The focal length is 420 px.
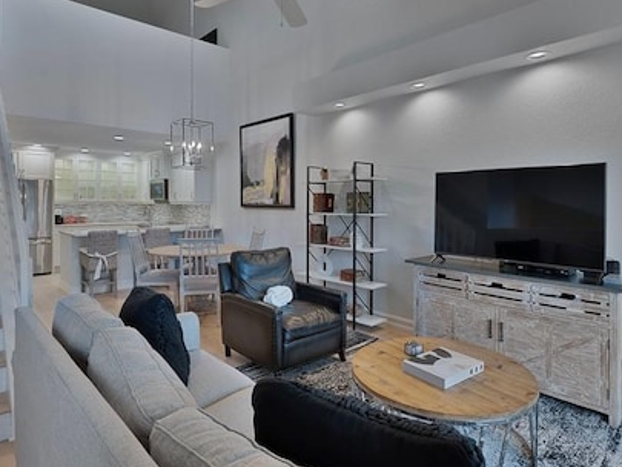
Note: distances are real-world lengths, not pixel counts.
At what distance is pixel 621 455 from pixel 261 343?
2.23 m

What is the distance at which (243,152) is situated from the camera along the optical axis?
6519 millimetres

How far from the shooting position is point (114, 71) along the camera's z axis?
18.5ft

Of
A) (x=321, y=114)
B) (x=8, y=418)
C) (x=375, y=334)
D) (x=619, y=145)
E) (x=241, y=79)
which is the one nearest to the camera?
(x=8, y=418)

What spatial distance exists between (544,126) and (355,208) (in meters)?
1.82

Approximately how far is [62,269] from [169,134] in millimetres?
2695

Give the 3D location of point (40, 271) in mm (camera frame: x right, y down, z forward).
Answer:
(-4726, 636, 7540)

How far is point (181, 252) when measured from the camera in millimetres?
4834

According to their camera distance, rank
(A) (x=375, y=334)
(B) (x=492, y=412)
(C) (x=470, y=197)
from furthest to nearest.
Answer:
(A) (x=375, y=334) → (C) (x=470, y=197) → (B) (x=492, y=412)

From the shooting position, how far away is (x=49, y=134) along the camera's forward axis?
20.3 ft

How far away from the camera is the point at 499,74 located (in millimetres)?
3554

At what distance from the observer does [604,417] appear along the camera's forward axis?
261 centimetres

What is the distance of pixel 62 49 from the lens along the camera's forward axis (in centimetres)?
524

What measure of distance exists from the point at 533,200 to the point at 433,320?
125 centimetres

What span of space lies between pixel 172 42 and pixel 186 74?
481 millimetres

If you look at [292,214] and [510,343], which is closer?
[510,343]

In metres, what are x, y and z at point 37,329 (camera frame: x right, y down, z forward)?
(-1.06, 0.37, 1.69)

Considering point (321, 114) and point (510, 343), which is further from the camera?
point (321, 114)

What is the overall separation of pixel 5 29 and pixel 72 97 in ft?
3.13

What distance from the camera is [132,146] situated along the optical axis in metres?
7.39

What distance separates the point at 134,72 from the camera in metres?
5.81

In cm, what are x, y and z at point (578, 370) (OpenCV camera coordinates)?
(170, 87, 270)

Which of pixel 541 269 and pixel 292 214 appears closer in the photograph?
pixel 541 269
